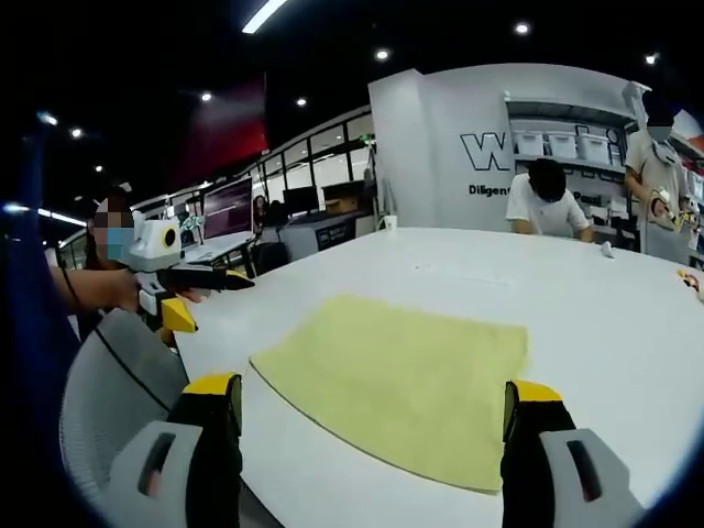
Of the surface at <428, 342> and the surface at <551, 252>, the one nearer the lens is the surface at <428, 342>.
Judging by eye, the surface at <400, 136> is 2435 mm from the camera.
Measured from the camera, the surface at <312, 396> is 247 mm away.
Seen from the camera, the surface at <395, 241> lies at a depth of 1035 mm.
